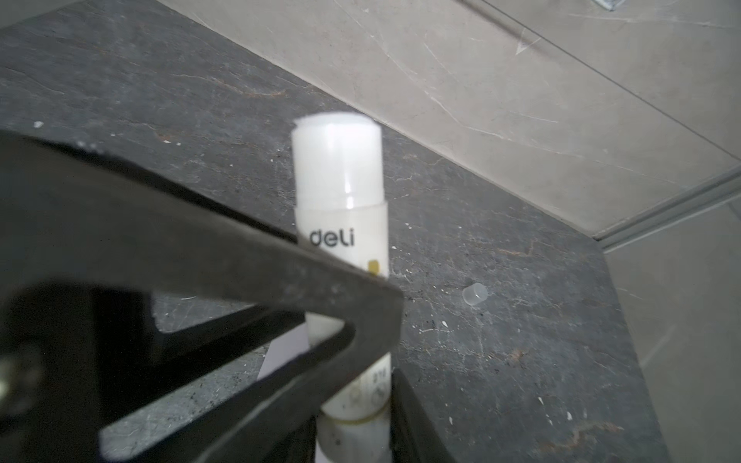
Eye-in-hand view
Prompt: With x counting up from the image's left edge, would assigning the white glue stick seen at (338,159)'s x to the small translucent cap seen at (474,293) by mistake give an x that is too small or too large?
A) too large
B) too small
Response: B)

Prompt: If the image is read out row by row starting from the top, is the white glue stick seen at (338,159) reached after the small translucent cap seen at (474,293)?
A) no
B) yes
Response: A)

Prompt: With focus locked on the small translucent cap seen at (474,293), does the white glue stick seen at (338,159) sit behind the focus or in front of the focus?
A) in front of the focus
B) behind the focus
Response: A)

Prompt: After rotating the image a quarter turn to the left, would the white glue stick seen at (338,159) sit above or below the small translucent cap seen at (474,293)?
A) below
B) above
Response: A)

